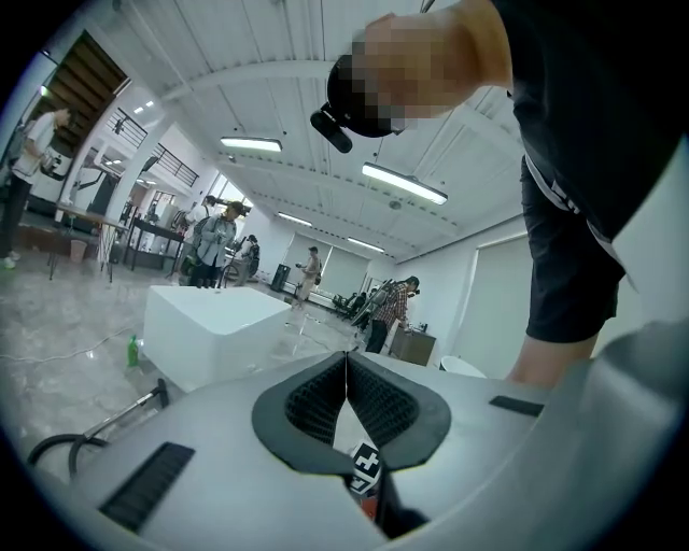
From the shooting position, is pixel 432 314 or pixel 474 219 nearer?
pixel 474 219

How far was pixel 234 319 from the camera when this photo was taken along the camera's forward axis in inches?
41.84

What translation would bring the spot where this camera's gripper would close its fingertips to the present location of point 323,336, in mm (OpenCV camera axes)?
(-433, 1217, 3070)

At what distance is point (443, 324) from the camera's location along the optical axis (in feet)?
9.034

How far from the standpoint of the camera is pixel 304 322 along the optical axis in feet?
11.812

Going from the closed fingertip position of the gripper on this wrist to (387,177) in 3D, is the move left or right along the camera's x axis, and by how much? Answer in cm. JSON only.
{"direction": "right", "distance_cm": 55.0}

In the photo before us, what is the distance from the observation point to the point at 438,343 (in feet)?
8.694

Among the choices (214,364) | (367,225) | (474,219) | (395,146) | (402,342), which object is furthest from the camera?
(367,225)

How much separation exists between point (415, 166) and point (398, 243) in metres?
2.959

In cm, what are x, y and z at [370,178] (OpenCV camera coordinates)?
(44.8, -162.9, 251.5)

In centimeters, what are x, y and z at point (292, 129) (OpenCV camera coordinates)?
(-76.7, -213.0, 187.6)

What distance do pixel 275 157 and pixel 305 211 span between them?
2.050 metres

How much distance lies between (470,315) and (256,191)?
6.074 metres

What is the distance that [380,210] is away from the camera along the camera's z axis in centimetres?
347.0

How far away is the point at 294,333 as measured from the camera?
277.8 centimetres

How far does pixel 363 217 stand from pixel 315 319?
2.947 meters

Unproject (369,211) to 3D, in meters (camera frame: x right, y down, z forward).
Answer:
(0.596, -1.474, 3.669)

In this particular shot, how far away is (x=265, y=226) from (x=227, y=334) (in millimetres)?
4745

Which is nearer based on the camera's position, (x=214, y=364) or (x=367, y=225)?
(x=214, y=364)

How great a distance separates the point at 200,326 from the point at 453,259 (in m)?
3.949

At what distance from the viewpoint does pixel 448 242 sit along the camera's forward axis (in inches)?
127.52

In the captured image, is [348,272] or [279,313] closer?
[279,313]

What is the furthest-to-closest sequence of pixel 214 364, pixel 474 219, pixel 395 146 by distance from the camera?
pixel 474 219 > pixel 395 146 > pixel 214 364

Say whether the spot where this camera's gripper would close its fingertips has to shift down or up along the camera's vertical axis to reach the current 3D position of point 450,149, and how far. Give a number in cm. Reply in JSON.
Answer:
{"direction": "up", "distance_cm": 152.2}

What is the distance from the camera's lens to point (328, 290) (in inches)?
193.35

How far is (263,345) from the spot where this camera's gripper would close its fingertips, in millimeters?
1781

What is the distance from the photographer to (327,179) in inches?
109.94
